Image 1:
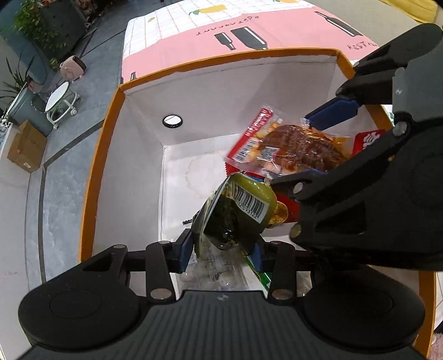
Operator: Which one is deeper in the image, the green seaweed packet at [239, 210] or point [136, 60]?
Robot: point [136, 60]
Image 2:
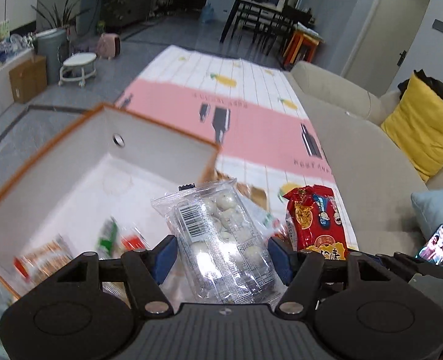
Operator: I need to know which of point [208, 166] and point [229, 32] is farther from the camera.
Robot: point [229, 32]
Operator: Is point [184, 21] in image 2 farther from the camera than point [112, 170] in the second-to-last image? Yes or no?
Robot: yes
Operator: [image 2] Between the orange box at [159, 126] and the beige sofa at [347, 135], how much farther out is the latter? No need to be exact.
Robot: 16 inches
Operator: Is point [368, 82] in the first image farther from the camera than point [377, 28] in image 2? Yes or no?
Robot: no
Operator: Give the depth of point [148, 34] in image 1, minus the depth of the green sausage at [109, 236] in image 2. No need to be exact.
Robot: 7 inches
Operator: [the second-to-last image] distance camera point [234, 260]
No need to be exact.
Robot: 7 inches
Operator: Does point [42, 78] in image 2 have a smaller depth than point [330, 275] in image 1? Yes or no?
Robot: no
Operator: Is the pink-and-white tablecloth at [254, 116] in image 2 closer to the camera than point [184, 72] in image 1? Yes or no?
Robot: no
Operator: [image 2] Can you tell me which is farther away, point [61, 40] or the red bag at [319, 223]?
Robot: point [61, 40]
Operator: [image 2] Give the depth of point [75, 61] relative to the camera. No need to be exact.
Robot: 46 inches
